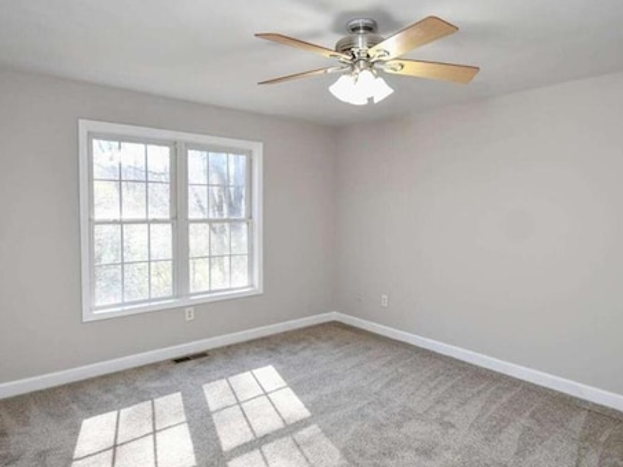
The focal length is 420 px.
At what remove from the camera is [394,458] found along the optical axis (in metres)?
2.40

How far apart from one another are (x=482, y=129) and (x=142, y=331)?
3.46 meters

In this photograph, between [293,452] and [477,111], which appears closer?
[293,452]

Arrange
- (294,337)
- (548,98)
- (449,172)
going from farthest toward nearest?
(294,337) > (449,172) > (548,98)

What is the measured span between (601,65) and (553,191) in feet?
3.15

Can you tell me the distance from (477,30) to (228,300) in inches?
131

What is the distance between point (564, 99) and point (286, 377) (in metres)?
3.09

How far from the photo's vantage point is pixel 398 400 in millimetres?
3071

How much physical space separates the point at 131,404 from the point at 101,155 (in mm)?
1967

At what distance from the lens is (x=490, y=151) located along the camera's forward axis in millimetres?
3483

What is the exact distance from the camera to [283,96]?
3.68 meters

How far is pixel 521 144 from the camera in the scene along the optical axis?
3.26 meters

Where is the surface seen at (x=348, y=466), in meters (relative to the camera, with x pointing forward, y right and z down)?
(2.35, 0.21, 1.26)

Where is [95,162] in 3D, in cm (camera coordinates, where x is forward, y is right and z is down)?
(366, -175, -59)

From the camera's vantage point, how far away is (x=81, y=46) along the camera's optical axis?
2.66m

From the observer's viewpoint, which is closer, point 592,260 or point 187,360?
point 592,260

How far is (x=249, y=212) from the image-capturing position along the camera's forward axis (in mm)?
4559

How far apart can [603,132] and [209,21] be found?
106 inches

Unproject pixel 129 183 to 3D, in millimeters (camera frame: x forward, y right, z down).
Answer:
(3831, -1549, -444)

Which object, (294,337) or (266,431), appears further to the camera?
(294,337)

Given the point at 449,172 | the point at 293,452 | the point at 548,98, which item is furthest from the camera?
the point at 449,172

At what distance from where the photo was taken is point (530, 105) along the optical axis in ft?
10.4

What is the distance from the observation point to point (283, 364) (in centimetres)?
382
